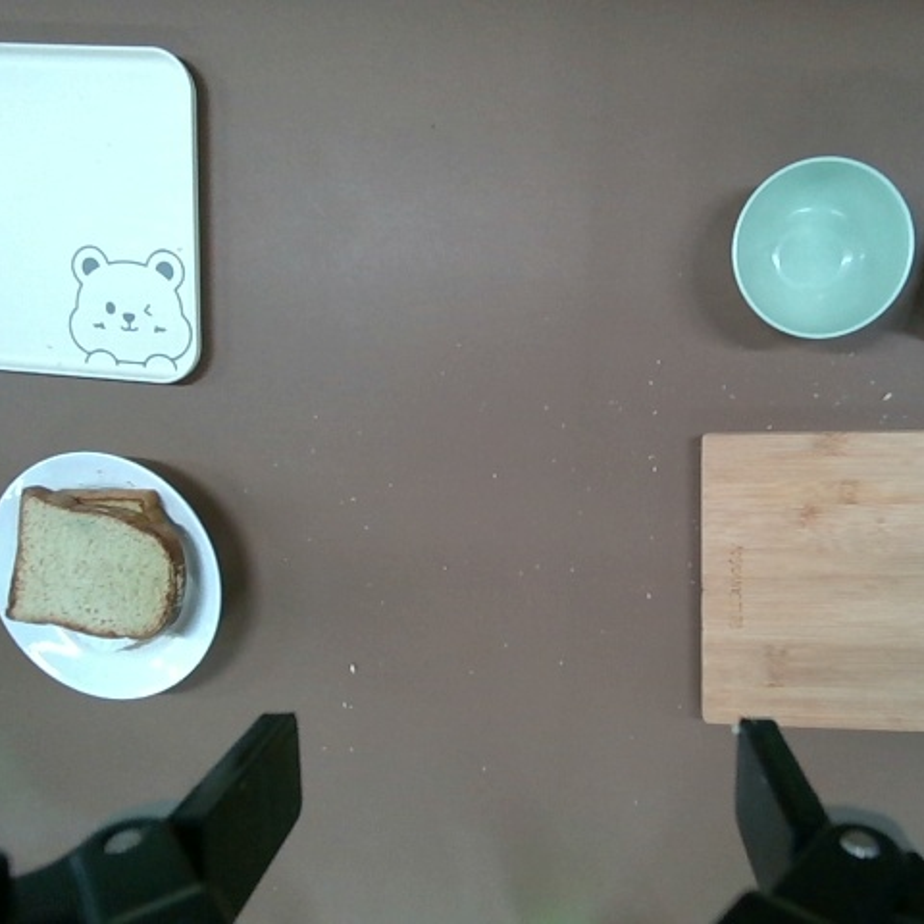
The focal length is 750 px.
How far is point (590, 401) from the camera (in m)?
0.596
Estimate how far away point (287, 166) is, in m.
0.600
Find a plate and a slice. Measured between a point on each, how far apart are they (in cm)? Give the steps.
Plate: at (106, 674), depth ≈ 67.1 cm
Slice: at (95, 563), depth ≈ 61.4 cm
Gap in the image plane ≈ 11.2 cm
Depth gap = 67.1 - 61.4 = 5.7 cm
Distance = √(gap in the image plane² + depth gap²) = √(11.2² + 5.7²) = 12.6 cm
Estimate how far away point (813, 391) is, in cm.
57.0
